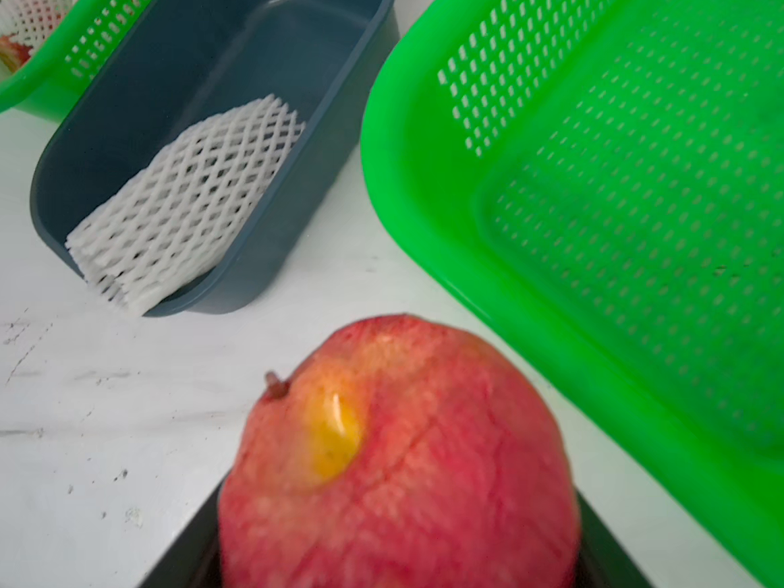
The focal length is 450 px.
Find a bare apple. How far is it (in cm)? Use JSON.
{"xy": [395, 478], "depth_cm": 6.0}
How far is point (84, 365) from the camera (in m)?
0.307
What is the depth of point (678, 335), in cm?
21.9
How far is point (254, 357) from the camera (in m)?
0.277
